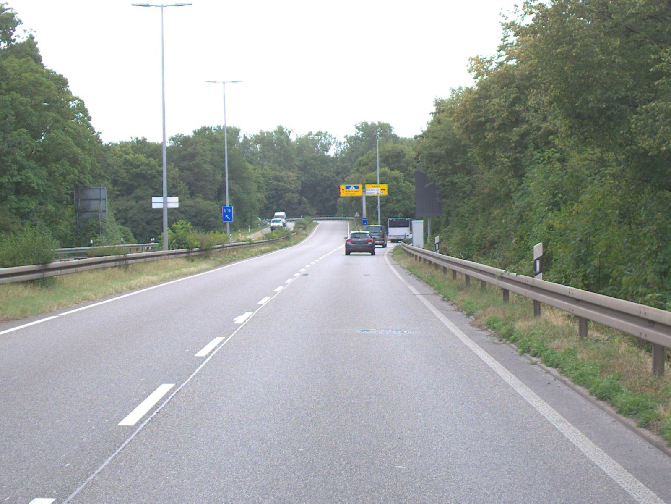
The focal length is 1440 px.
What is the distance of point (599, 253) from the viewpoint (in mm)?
35800

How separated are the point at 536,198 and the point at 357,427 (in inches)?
1631

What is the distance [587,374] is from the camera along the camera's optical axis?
45.8 ft

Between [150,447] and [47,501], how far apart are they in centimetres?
202

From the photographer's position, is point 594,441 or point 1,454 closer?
point 1,454

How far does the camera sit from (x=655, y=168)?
2816 cm

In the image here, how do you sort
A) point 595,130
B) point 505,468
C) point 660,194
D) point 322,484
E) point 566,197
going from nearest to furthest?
point 322,484 < point 505,468 < point 595,130 < point 660,194 < point 566,197

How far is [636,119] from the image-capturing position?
91.1 feet

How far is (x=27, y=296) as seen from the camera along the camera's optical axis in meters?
27.2

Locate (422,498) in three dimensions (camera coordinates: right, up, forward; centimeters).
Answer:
(50, -142, 836)

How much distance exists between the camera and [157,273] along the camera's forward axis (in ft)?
138

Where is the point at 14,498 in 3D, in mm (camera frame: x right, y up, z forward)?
(-1848, -1412, 8289)

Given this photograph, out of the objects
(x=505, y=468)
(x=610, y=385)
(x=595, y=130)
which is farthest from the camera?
(x=595, y=130)

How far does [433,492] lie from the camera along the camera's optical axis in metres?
8.46

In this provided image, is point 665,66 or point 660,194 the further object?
point 660,194

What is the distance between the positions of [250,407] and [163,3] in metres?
44.6

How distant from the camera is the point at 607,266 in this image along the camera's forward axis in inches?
1398

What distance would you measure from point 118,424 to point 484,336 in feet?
33.2

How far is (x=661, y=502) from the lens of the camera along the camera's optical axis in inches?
323

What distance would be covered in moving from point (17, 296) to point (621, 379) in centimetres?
1604

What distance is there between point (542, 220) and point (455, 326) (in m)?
25.8

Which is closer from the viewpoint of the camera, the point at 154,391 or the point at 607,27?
the point at 154,391

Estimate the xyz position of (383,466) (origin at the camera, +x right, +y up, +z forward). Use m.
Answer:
(0.31, -1.39, 9.39)
